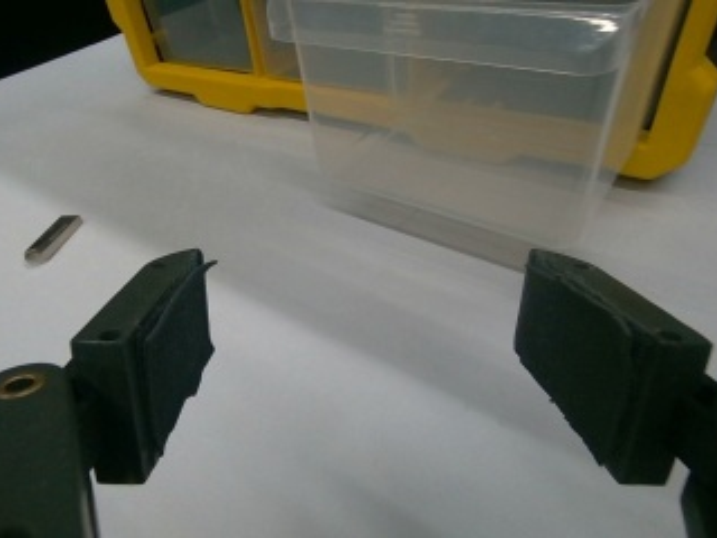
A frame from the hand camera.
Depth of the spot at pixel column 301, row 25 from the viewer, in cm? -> About 16.9 cm from the camera.
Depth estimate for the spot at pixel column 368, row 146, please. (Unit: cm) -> It's 19.7 cm away.
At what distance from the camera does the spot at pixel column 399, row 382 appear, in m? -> Somewhere near 0.166 m.
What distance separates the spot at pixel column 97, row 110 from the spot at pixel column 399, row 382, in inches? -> Just about 14.1 in.
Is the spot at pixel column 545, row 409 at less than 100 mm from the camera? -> No
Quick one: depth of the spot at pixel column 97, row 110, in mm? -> About 384 mm.
